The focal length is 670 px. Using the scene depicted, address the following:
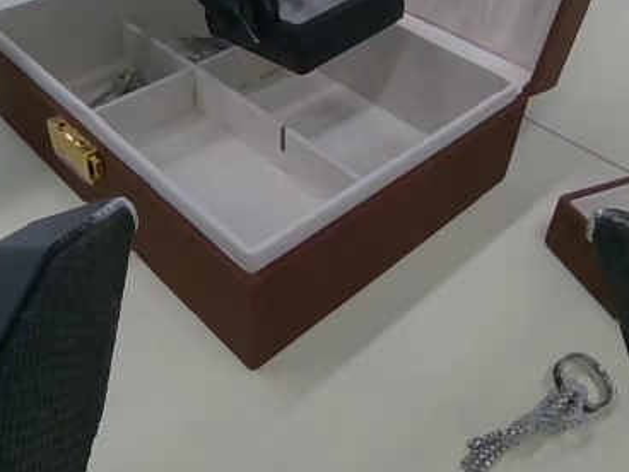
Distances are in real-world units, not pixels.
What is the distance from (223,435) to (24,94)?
186mm

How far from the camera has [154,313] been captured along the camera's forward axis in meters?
0.269

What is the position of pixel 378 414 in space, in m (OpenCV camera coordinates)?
(0.023, 0.063, 0.242)

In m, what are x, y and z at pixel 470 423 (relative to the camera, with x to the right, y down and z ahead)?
(0.055, 0.066, 0.242)

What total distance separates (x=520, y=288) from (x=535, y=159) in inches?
3.71

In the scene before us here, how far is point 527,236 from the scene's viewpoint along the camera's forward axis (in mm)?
311

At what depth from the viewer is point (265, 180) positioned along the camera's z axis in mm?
319

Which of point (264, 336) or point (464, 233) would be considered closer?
point (264, 336)

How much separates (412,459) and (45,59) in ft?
0.898

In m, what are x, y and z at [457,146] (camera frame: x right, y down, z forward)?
(0.061, -0.038, 0.281)

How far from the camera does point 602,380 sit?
25.4cm

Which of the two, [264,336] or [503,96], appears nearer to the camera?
[264,336]

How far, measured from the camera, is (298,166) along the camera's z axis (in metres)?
0.315

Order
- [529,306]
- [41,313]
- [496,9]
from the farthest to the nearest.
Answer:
[496,9] > [529,306] > [41,313]

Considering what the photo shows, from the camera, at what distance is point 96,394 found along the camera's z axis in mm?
88

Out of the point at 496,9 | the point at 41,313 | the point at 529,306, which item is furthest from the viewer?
the point at 496,9

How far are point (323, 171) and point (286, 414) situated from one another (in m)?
0.113

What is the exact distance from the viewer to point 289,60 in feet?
0.930

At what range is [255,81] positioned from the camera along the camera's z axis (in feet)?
1.226

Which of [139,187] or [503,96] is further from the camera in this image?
[503,96]

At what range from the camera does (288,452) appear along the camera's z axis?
0.757ft

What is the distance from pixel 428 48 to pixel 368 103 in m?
0.054

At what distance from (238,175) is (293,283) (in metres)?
0.097
